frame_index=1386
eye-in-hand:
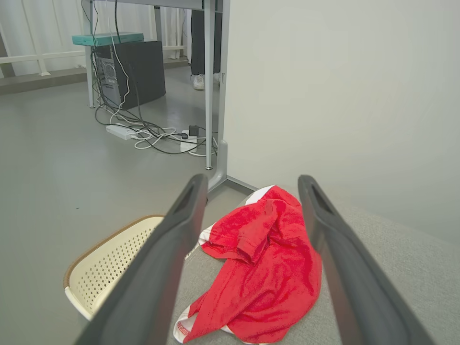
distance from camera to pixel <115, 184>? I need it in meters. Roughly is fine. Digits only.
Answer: 1.2
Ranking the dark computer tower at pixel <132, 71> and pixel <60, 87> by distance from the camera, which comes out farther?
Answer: pixel <60, 87>
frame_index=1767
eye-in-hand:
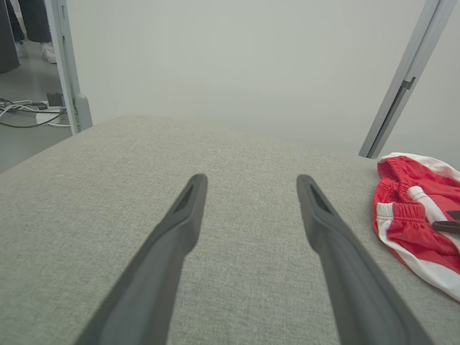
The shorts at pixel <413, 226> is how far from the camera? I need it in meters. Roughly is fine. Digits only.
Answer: 0.2
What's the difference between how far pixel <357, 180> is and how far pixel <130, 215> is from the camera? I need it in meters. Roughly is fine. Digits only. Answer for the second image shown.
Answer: 0.1
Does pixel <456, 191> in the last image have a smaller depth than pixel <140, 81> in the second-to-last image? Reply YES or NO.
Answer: YES
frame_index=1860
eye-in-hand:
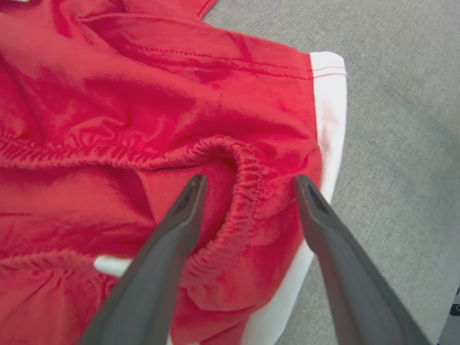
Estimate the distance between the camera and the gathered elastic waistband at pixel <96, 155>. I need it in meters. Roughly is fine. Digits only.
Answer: 0.1
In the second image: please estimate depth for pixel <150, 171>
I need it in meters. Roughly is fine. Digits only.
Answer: 0.3
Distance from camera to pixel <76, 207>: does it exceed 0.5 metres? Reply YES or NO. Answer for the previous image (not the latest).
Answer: NO
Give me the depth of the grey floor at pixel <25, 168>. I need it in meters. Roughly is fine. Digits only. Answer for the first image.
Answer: 1.3
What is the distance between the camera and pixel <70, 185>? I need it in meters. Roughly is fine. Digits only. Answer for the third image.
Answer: 0.1
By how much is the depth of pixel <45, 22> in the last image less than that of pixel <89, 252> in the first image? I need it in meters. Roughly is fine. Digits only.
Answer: 0.5
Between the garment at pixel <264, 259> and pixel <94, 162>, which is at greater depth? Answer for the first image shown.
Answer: pixel <94, 162>
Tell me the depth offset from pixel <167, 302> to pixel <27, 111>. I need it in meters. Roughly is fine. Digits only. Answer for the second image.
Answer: 1.2
